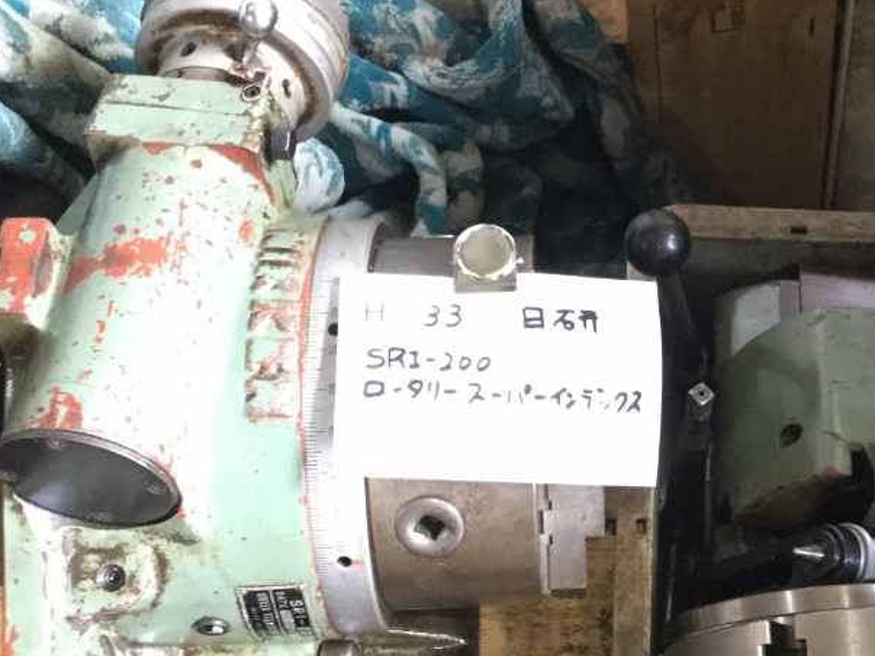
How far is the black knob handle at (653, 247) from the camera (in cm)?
72.5
